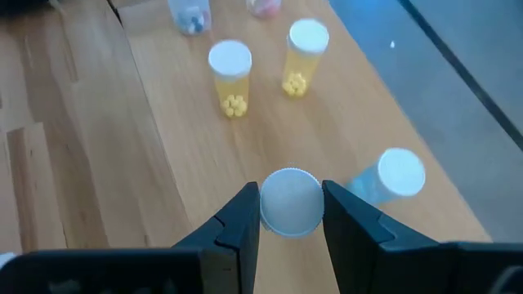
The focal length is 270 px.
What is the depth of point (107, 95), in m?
0.371
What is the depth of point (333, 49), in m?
0.243
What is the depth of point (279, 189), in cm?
10.0
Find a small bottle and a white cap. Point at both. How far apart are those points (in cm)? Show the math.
Small bottle: pixel (307, 37), depth ≈ 17.1 cm
White cap: pixel (291, 192), depth ≈ 10.0 cm
Gap in the image plane ≈ 8.9 cm
Depth gap = 17.1 - 10.0 = 7.1 cm
Total distance = √(gap in the image plane² + depth gap²) = √(8.9² + 7.1²) = 11.4 cm
